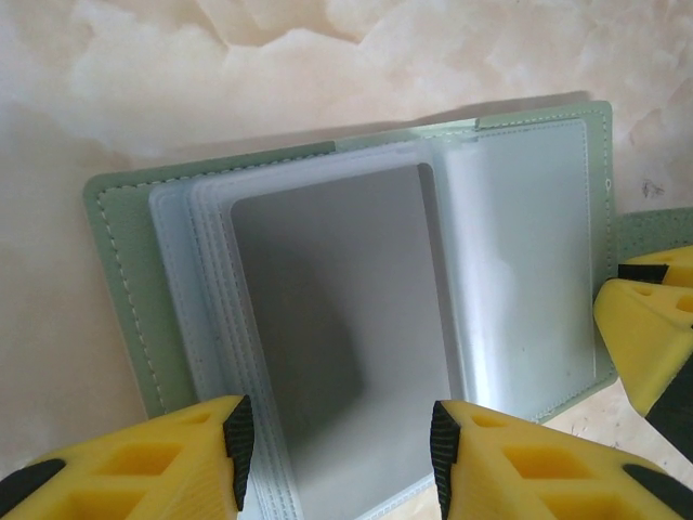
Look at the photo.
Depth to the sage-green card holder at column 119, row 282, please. 9.0 cm
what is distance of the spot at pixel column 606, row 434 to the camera 17.6 cm
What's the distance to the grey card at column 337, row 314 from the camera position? 10.8 cm
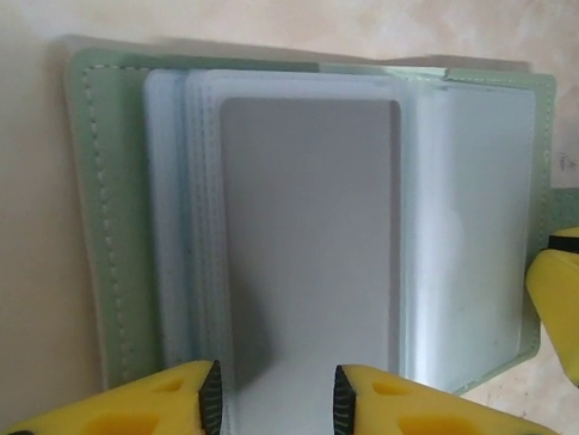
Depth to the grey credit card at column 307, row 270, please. 11.0 cm
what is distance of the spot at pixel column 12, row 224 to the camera 8.2 cm
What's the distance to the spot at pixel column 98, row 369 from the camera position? 9.4 cm
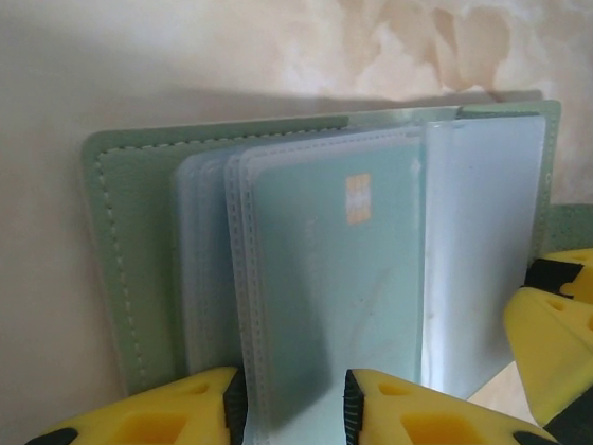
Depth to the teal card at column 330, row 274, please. 9.4 cm
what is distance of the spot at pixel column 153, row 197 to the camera 7.9 cm
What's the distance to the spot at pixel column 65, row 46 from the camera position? 6.9 cm
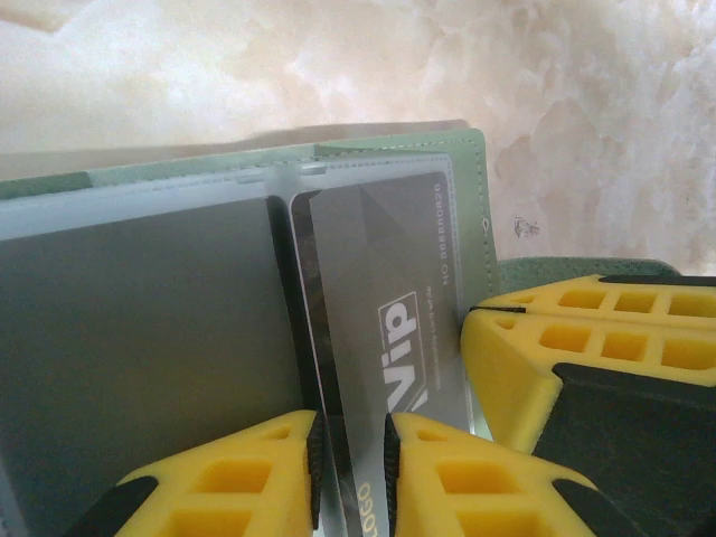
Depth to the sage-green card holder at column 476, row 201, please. 13.0 cm
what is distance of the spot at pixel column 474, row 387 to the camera 12.1 cm
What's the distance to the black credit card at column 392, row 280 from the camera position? 10.5 cm
